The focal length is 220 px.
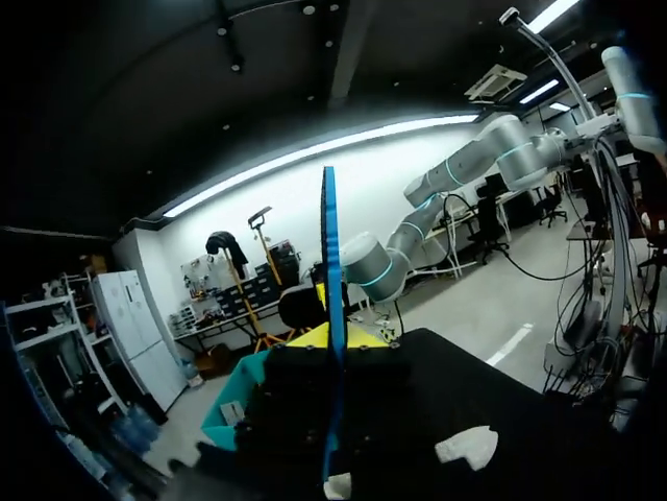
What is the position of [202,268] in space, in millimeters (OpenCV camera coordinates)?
(-2171, 374, 3026)

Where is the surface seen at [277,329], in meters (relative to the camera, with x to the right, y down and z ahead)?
(-0.923, 1.279, 3.094)

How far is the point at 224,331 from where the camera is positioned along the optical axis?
116.21 inches

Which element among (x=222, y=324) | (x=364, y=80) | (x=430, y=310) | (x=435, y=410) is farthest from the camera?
(x=364, y=80)

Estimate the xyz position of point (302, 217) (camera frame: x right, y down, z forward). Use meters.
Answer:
(-0.522, -0.408, 3.189)

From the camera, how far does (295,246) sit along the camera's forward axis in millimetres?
3158

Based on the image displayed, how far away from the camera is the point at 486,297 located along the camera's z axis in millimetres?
1912

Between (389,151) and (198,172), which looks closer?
(198,172)

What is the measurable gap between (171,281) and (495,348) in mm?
4396

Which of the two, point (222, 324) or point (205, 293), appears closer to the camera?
point (222, 324)

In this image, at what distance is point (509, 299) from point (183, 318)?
4198 mm

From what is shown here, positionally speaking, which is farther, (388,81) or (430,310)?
(388,81)

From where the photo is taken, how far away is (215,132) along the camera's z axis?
267.0 centimetres

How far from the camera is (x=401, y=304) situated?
2.861 metres

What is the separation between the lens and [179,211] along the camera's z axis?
276.1 cm

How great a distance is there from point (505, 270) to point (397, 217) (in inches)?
71.97

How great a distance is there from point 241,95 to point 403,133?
2724mm

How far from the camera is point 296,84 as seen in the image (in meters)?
2.453

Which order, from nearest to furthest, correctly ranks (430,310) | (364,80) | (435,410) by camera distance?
(435,410) → (430,310) → (364,80)

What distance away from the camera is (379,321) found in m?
2.603

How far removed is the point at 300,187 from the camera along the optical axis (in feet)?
10.541

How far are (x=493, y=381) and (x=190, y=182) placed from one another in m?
3.843

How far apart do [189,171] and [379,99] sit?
10.962 feet
